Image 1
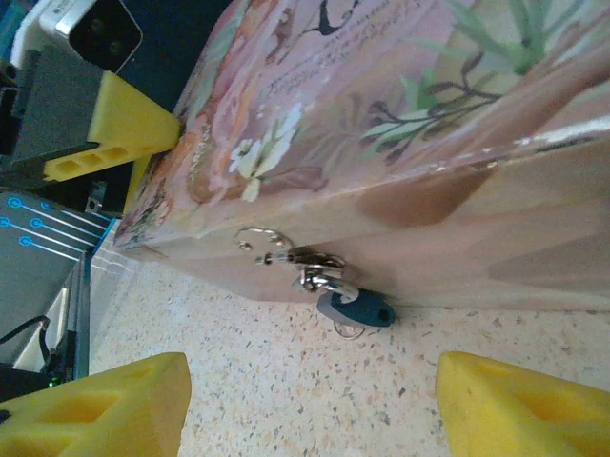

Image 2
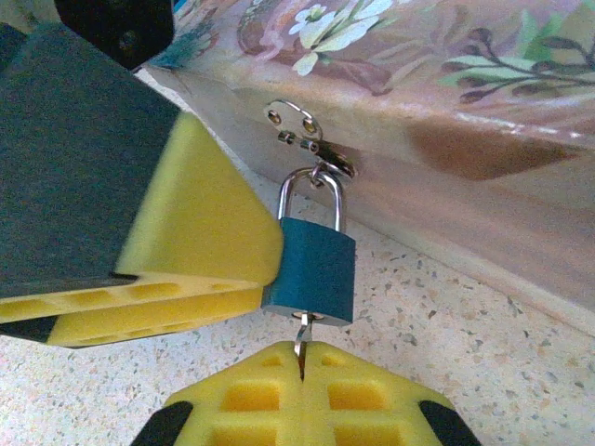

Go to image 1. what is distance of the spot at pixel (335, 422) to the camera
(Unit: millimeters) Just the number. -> 153
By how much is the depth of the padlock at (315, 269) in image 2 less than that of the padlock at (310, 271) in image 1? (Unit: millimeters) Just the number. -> 27
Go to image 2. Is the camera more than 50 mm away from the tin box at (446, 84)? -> yep
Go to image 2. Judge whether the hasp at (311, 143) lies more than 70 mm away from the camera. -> yep
